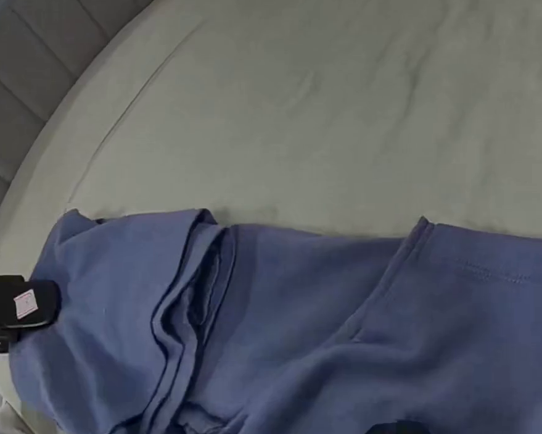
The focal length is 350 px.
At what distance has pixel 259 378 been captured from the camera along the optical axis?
0.552 feet

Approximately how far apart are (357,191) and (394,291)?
58 mm

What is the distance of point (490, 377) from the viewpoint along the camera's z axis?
0.365ft

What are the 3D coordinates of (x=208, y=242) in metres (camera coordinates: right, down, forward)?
(-0.036, 0.013, 0.199)

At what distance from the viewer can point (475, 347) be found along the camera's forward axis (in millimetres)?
121

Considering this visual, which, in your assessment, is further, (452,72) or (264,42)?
(264,42)

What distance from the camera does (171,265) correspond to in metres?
0.206

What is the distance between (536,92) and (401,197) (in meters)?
0.110

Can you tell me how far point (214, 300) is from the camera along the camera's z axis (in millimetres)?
200

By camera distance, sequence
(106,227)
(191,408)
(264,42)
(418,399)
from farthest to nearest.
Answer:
1. (264,42)
2. (106,227)
3. (191,408)
4. (418,399)

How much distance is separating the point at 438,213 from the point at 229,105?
8.07 inches

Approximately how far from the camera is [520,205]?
0.433 ft

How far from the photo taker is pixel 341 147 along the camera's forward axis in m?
0.204

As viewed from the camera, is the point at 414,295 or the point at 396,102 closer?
the point at 414,295

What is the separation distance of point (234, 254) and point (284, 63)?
18.0 centimetres

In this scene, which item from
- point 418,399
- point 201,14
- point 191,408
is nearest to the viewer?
point 418,399

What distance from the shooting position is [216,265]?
0.202m

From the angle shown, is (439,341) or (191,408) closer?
(439,341)

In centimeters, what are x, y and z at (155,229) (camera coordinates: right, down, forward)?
(-7.6, 0.6, 22.6)

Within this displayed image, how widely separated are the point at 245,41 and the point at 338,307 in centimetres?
31.3

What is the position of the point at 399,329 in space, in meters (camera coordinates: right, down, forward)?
(0.056, 0.050, 0.142)

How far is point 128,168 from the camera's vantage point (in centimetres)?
33.4

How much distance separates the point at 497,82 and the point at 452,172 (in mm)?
79
